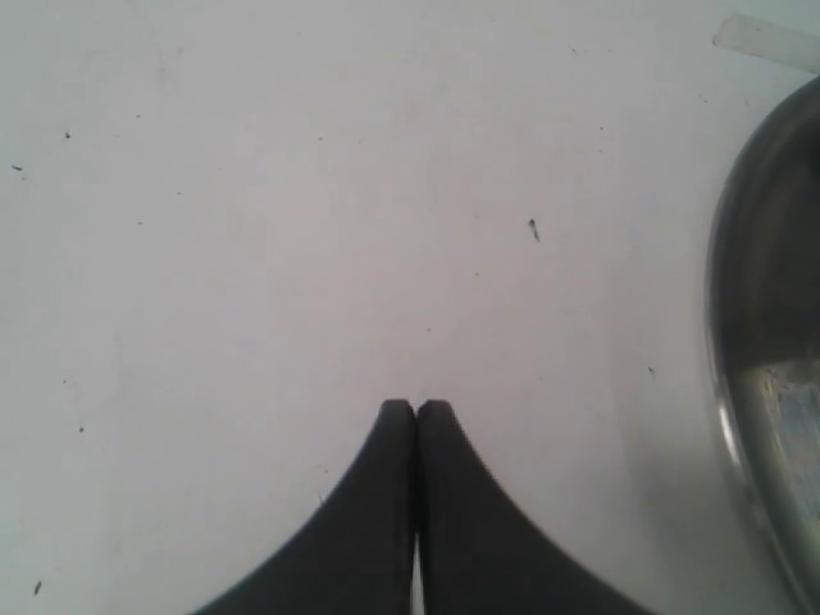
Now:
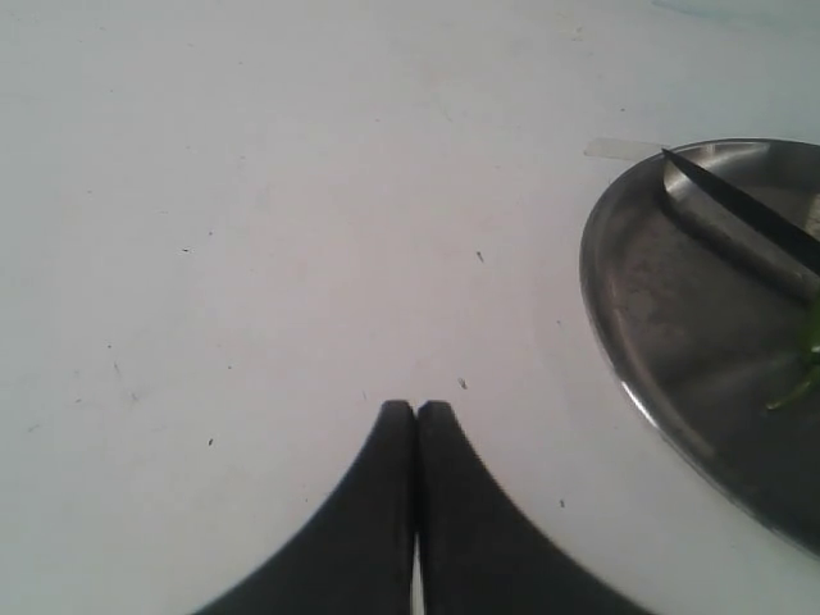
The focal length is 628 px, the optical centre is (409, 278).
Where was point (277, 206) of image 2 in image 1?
[215, 120]
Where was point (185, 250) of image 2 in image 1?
[54, 191]
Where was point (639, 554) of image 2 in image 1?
out of view
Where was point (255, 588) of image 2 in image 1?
on the gripper
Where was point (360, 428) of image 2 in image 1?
hidden
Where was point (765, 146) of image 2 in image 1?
out of view
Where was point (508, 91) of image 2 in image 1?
out of view
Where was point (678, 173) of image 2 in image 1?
out of view
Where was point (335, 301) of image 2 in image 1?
[297, 316]
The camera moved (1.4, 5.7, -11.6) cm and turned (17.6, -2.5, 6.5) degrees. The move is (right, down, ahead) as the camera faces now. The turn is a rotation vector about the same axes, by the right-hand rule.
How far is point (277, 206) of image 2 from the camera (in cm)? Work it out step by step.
In image 1: (215, 120)
Lens distortion: small
With the camera's turn undone = (215, 120) rotated by (-17.6, 2.5, -6.5) degrees = (244, 337)
Shift in y = 337 − 206 = 131 px
Pixels from centre = 337 − 278 = 59 px
Depth = (focal length × move down − pixels from centre × move ahead) ÷ shift = (628 × 5.7 − 59 × (-11.6)) ÷ 131 = (3579.6 − (-684.4)) ÷ 131 = 4264 ÷ 131 = 32.5 cm
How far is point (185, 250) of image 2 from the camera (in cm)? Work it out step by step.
In image 1: (54, 191)
Lens distortion: small
With the camera's turn undone = (54, 191) rotated by (-17.6, 2.5, -6.5) degrees = (88, 424)
Shift in y = 424 − 250 = 174 px
Pixels from centre = 424 − 278 = 146 px
Depth = (focal length × move down − pixels from centre × move ahead) ÷ shift = (628 × 5.7 − 146 × (-11.6)) ÷ 174 = (3579.6 − (-1693.6)) ÷ 174 = 5273.2 ÷ 174 = 30.3 cm
